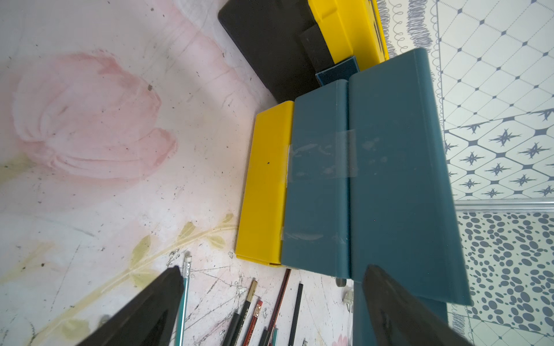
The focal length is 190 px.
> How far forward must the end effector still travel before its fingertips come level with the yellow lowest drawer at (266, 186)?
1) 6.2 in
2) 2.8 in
1
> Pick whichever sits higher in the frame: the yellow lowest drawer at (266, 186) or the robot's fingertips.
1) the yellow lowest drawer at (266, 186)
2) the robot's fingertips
1
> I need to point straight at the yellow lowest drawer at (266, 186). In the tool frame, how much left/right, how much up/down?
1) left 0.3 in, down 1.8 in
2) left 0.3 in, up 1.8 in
1
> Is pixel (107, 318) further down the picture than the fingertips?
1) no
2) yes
2
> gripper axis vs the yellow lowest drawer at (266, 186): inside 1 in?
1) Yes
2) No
2
